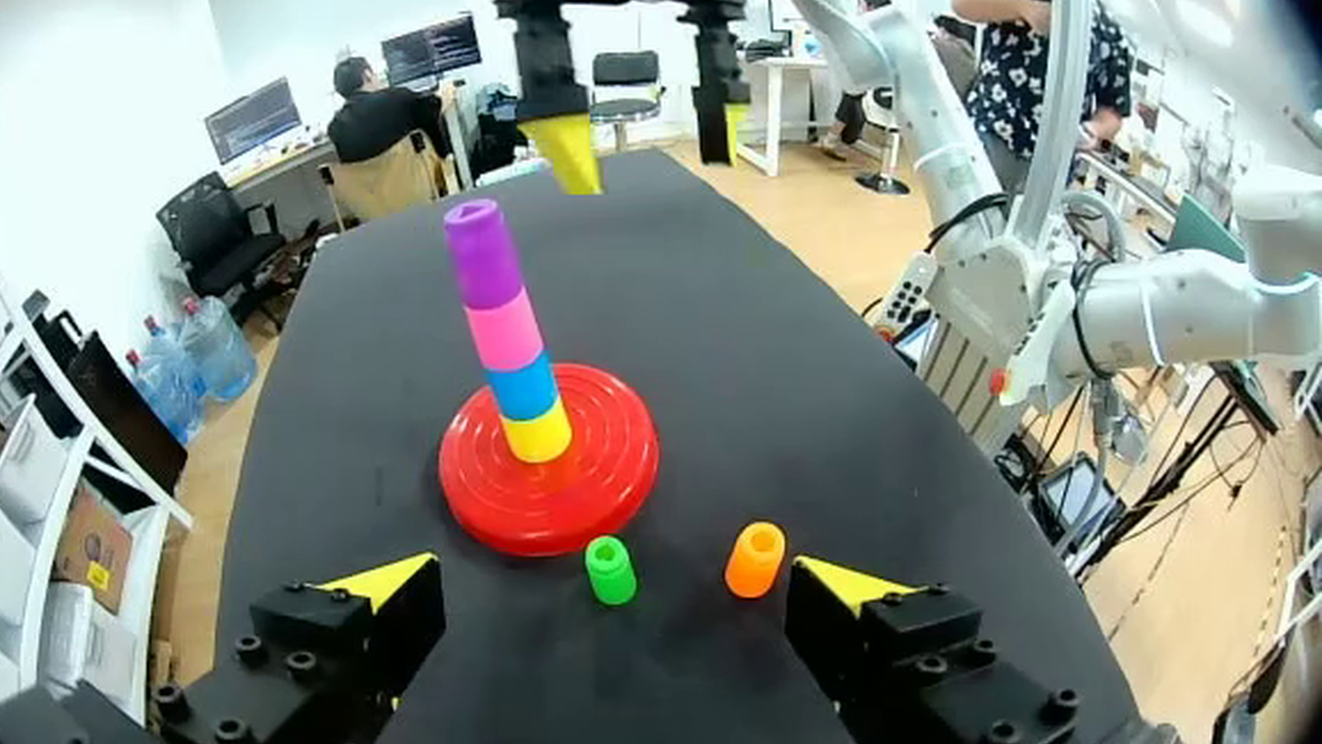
Which of the orange plastic cylinder seen at x=755, y=559 or the purple cylinder seen at x=486, y=262 would a right-to-left scan of the image pass over second? Format: JSON

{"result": "the purple cylinder"}

Turn the picture a quarter turn counterclockwise: would the orange plastic cylinder seen at x=755, y=559 be above or below the purple cylinder seen at x=486, y=262? Format: JSON

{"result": "above"}

